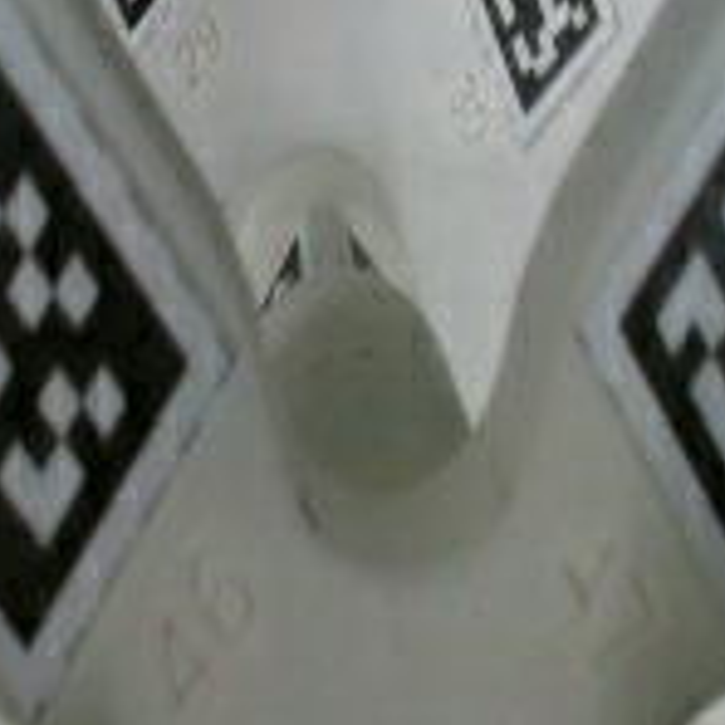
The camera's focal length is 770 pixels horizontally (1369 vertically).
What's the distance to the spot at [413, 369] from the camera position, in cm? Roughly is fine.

11 centimeters

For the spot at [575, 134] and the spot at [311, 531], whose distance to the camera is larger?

the spot at [575, 134]

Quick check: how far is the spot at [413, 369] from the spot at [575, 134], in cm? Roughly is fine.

9 centimeters

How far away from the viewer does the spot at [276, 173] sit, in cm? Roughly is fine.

17 centimeters

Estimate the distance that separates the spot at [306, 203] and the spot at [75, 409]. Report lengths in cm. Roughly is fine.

10 centimeters

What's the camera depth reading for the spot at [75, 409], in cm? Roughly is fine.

6 centimeters

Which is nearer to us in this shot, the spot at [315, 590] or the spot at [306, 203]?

the spot at [315, 590]

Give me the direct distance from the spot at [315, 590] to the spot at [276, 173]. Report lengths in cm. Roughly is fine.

11 centimeters

